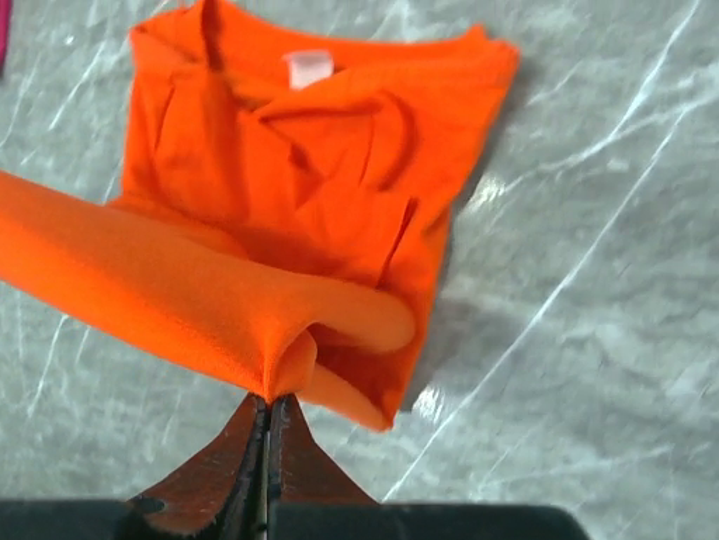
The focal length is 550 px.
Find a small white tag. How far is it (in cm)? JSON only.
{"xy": [311, 65], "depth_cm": 30.5}
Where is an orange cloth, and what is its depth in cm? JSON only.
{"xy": [267, 251], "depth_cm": 33.5}
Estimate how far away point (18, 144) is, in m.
0.450
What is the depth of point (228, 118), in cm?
32.9
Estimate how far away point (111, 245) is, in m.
0.186
